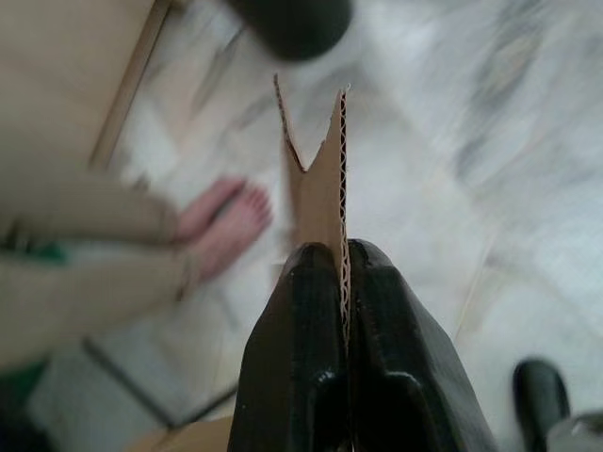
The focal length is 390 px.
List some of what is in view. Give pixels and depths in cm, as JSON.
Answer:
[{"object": "bin", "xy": [292, 19], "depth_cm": 77.6}]

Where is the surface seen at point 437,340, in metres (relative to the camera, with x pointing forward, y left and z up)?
(0.063, -0.022, -0.019)

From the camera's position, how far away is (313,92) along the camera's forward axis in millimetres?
820

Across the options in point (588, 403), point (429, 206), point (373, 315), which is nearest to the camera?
point (373, 315)

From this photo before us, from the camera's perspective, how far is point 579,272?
54.5 centimetres

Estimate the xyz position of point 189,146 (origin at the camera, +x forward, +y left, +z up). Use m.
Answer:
(0.917, 0.282, 0.188)

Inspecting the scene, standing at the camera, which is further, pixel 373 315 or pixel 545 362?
pixel 545 362

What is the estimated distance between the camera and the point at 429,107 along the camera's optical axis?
690mm

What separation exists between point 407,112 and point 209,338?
2.028 feet

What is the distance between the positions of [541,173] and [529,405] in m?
0.344

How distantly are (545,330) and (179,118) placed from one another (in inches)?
34.53

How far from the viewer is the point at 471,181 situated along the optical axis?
631mm

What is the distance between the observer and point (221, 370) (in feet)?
2.627

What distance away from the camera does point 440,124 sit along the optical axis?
672 mm

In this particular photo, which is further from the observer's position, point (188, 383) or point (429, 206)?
point (188, 383)

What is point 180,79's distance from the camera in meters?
0.962

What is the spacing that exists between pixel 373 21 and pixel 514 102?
0.358 metres

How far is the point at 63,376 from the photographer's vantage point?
0.967m
